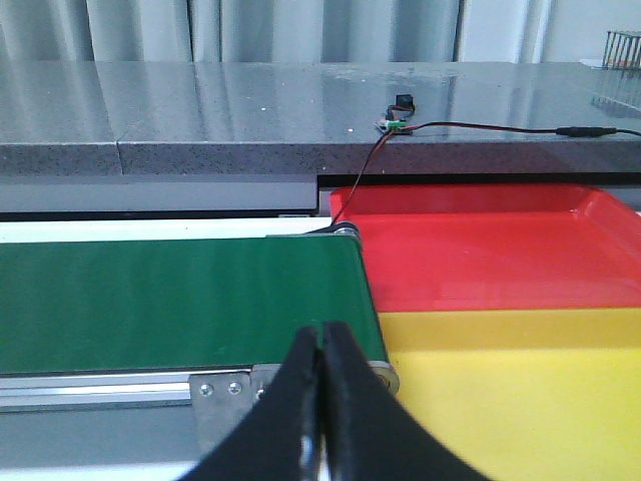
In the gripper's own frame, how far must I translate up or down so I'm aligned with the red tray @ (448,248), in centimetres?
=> Down: 13.5 centimetres.
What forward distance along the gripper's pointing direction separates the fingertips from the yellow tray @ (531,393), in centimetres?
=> About 18.4 centimetres.
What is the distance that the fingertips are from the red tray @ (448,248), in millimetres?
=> About 439 millimetres.
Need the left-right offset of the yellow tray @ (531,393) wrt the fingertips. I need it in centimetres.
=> Right: 14.3 centimetres.
